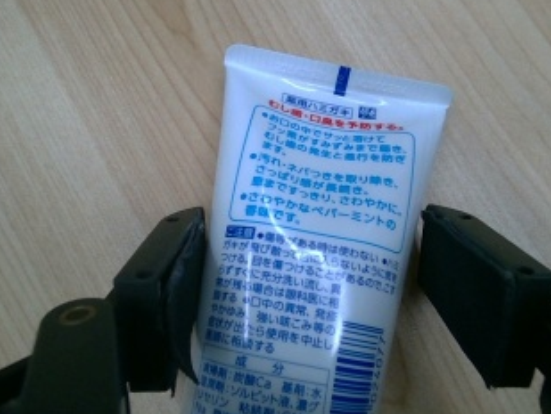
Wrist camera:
**Question:** Which would the camera see as farther away: the white tube at (312, 250) or the point at (77, 272)?
(1) the point at (77, 272) (2) the white tube at (312, 250)
**Answer:** (1)

**Question:** Which of the two, the point at (191, 191) or the point at (123, 323), is further from the camera?
(1) the point at (123, 323) (2) the point at (191, 191)
**Answer:** (2)

**Question:** what depth is the point at (139, 38) at
(1) 0.115 m (2) 0.228 m
**Answer:** (1)

**Question:** Compute the depth difference, the point at (334, 27) minus the point at (382, 339).
(1) 0.004 m (2) 0.008 m (3) 0.036 m (4) 0.017 m
**Answer:** (3)

